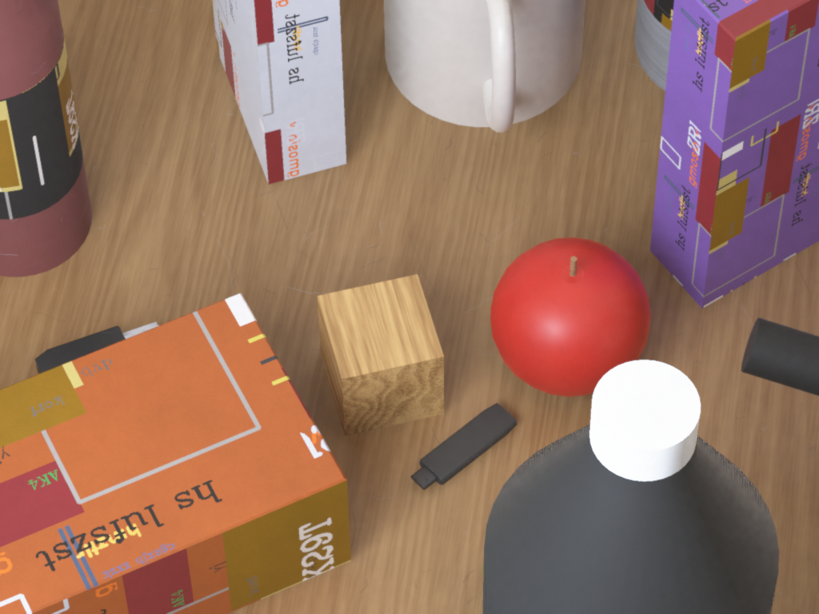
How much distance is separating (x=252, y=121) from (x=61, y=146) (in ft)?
0.335

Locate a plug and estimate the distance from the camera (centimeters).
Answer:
(464, 446), 117.9 centimeters

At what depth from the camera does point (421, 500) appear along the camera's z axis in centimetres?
117.1

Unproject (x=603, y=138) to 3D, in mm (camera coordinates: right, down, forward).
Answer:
(83, -72, 1274)

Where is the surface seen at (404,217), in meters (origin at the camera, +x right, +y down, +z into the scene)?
(-0.002, -0.038, 1.251)

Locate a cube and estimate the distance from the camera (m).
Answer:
(381,354), 1.161 m

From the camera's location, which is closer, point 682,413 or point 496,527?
point 682,413

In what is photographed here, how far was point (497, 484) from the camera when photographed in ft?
3.854

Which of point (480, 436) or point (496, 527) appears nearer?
point (496, 527)

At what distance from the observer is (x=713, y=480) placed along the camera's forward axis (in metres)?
0.853

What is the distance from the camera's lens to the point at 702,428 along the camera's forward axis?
118.9cm

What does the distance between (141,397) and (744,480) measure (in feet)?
1.026

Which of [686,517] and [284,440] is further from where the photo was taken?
[284,440]

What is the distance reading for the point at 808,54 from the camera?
44.18 inches

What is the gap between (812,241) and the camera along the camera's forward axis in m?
1.237

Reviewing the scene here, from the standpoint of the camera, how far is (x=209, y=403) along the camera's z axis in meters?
1.125

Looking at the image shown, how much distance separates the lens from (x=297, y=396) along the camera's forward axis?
1126 mm

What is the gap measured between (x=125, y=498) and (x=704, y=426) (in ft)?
0.789

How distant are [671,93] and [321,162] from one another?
7.03 inches
